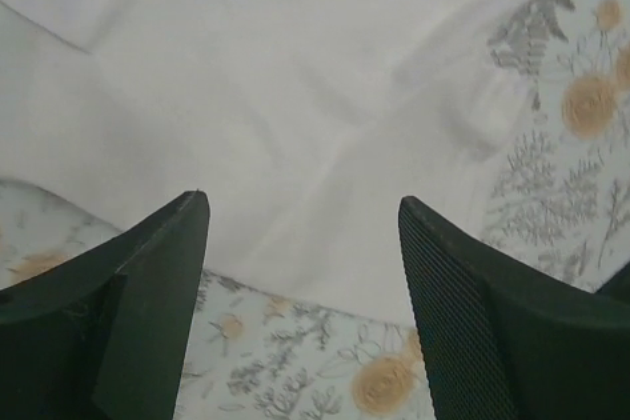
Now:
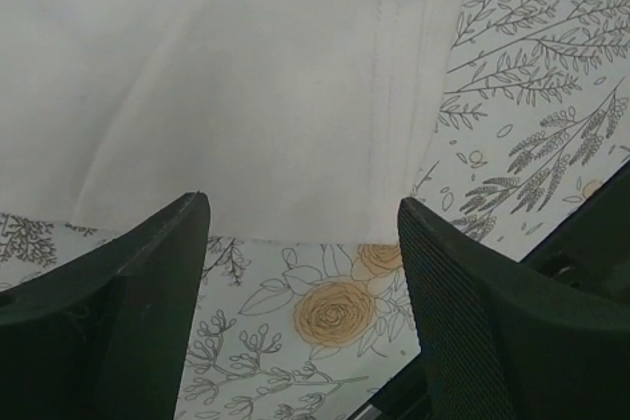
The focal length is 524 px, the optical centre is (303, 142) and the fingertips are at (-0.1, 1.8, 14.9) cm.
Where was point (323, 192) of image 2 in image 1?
[394, 284]
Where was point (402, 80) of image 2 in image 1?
[459, 214]
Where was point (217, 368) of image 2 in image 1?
out of view
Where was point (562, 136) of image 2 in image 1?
[550, 269]
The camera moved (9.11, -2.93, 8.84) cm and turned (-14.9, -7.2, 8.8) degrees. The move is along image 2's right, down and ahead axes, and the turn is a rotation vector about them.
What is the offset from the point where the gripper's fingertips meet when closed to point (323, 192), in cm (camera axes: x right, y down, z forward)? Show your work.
In image 1: (394, 284)
Lens distortion: small
Corrected for the turn = (394, 284) rotated by (14.9, 7.2, -8.8) degrees = (470, 126)
Shift in x = 470 - 323 = 147 px
Pixels from centre = 470 - 303 = 167 px
Depth = (focal length * move right - pixels from centre * move ahead) / shift = (524 * 9.11 - 167 * 8.84) / 147 = (4773.64 - 1476.28) / 147 = 3297.36 / 147 = 22.4 cm
Right of the camera = (x - centre x) * depth / focal length = (323 - 303) * 22.4 / 524 = 0.9 cm
Down from the camera = (y - centre y) * depth / focal length = (192 - 142) * 22.4 / 524 = 2.1 cm
Offset = (right, down, depth) - fingertips = (0.9, 2.1, 22.4) - (-0.1, 1.8, 14.9) = (1.0, 0.3, 7.5) cm
Is that point where the fingertips would close? no
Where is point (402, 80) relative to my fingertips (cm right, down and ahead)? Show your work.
In image 1: (459, 214)
Lens distortion: small
Corrected for the turn = (459, 214) rotated by (14.9, 7.2, -8.8) degrees = (534, 46)
Shift in x = 534 - 402 = 132 px
Pixels from centre = 534 - 303 = 231 px
Depth = (focal length * move right - pixels from centre * move ahead) / shift = (524 * 9.11 - 231 * 8.84) / 132 = (4773.64 - 2042.04) / 132 = 2731.6 / 132 = 20.7 cm
Right of the camera = (x - centre x) * depth / focal length = (402 - 303) * 20.7 / 524 = 3.9 cm
Down from the camera = (y - centre y) * depth / focal length = (80 - 142) * 20.7 / 524 = -2.4 cm
Offset = (right, down, depth) - fingertips = (3.9, -2.4, 20.7) - (-0.1, 1.8, 14.9) = (4.0, -4.2, 5.8) cm
Is that point where the fingertips would close? no
